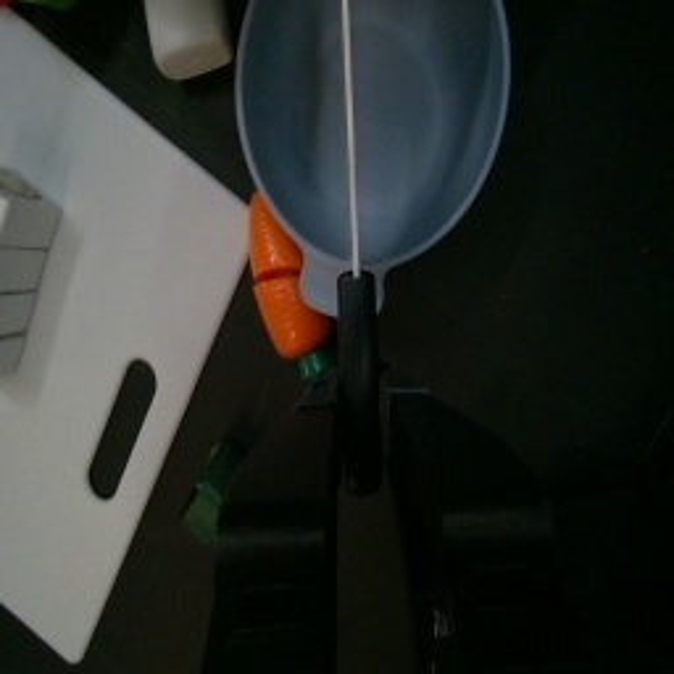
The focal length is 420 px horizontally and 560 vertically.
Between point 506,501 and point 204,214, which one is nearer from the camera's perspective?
point 506,501

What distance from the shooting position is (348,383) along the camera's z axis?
12.1 cm

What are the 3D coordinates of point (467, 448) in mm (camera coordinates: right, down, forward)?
(27, 16, 87)

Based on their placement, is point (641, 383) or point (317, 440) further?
point (641, 383)

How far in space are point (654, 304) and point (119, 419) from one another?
320 millimetres

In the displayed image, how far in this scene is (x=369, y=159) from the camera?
0.752 ft

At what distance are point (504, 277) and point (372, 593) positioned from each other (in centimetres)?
16.5

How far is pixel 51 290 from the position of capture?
262mm

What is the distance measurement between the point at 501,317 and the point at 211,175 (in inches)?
7.02

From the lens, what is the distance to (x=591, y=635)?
0.735ft

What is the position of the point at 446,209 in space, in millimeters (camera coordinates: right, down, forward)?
(53, -50, 201)

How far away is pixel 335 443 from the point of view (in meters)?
0.101

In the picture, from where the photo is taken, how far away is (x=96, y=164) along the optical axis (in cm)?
24.9

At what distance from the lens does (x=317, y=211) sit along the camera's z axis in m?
0.220

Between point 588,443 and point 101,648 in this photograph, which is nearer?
point 588,443

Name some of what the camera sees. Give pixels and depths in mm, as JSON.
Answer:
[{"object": "black handle", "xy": [351, 372], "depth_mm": 120}, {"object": "blue bowl", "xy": [422, 119], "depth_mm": 224}, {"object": "carrot", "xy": [283, 298], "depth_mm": 221}]

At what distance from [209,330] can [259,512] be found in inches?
7.60

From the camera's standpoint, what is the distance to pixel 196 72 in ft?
0.755
